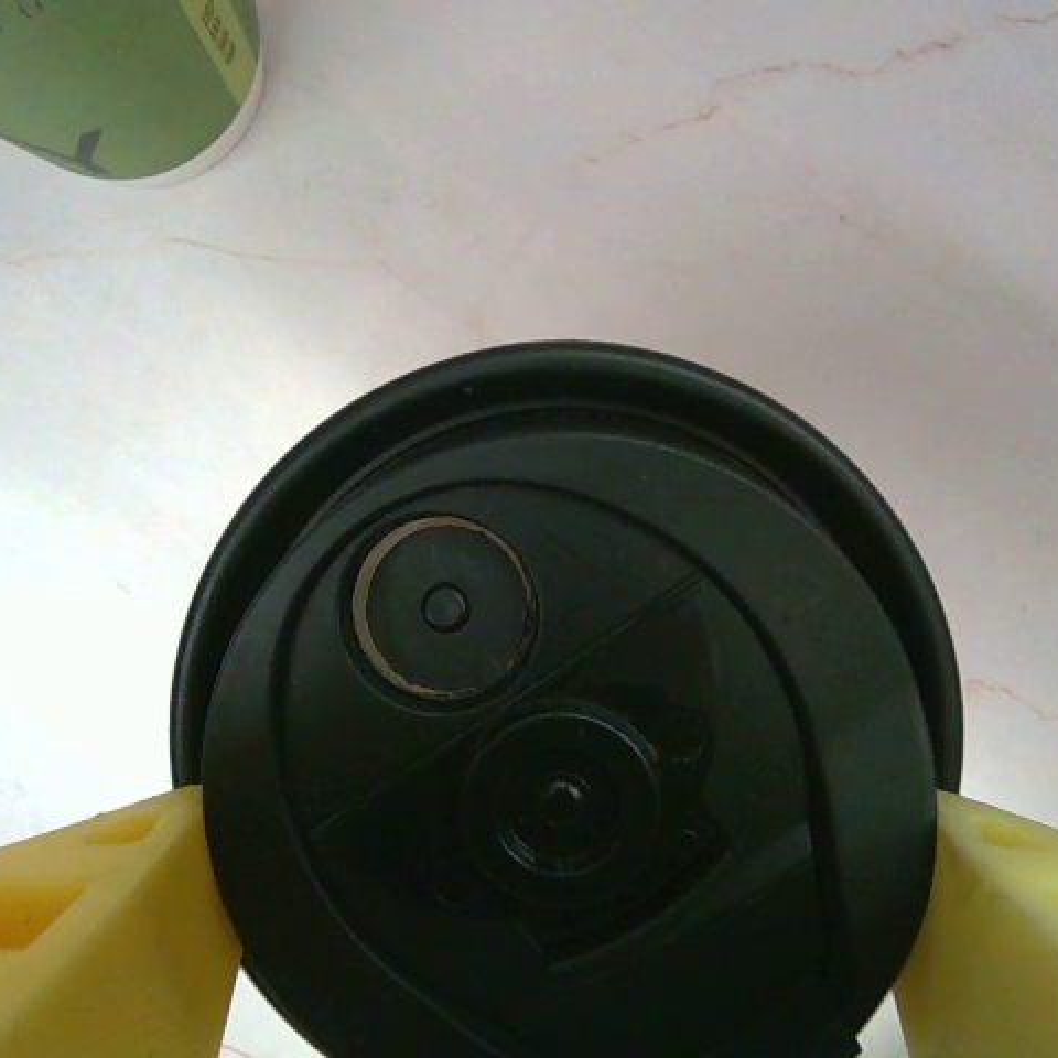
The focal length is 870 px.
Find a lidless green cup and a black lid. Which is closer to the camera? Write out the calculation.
Lidless green cup: at (120, 89), depth ≈ 15.9 cm
Black lid: at (565, 710), depth ≈ 8.2 cm
Comparison: 8.2 < 15.9
Closer to the camera: black lid
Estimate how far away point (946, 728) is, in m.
0.091
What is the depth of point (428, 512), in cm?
8.4
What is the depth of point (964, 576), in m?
0.226
